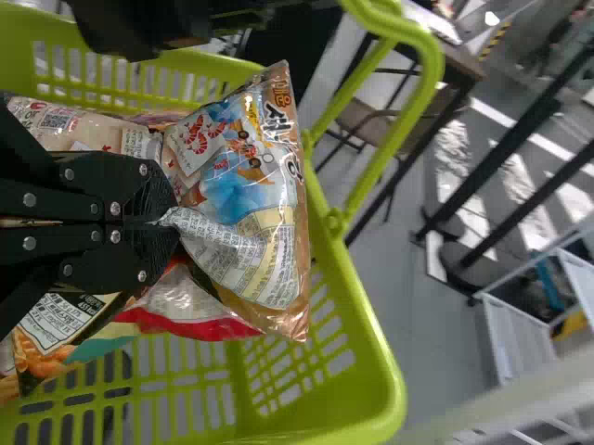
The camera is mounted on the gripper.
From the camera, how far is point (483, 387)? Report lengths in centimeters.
152.2 cm.

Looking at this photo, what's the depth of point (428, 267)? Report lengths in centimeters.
193.1 cm.

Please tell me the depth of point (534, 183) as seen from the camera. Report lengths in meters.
3.393 m.

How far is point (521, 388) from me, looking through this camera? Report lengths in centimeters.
18.0 cm.

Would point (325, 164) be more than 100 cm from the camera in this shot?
Yes.

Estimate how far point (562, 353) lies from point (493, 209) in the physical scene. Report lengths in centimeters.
120.9 cm.

